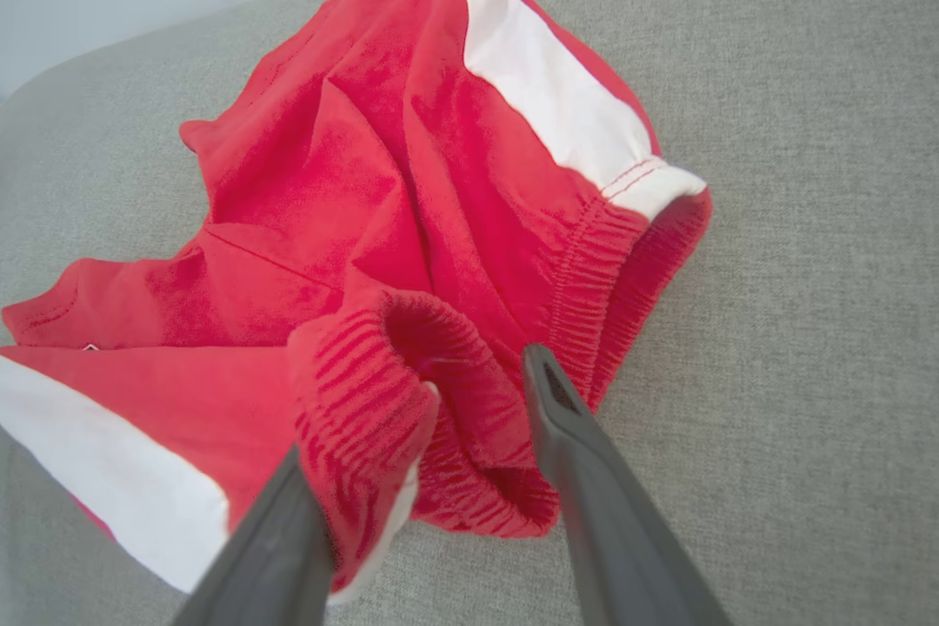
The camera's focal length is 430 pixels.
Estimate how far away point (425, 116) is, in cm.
15.9
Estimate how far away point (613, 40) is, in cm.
17.3
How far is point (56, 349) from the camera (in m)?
0.18
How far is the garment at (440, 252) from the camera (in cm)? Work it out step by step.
Actual size ≈ 22.7 cm
Endpoints: (136, 558), (616, 76)
Size in pixels = √((616 - 136)² + (558 - 76)²) = 680 px
Distance from the camera = focal length · actual size / size in pixels = 430 · 22.7 / 680 = 14.4 cm
